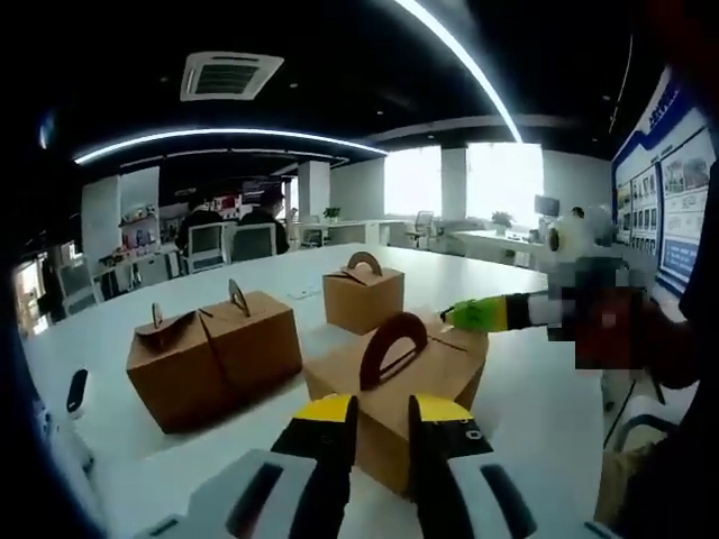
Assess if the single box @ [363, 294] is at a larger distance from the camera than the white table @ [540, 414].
yes
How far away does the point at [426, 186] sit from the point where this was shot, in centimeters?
452.4 centimeters
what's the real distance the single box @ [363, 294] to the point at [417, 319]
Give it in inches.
7.2 inches
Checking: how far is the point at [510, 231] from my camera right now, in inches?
115.5 inches
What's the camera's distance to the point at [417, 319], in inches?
6.3 inches
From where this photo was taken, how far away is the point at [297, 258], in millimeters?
975 millimeters
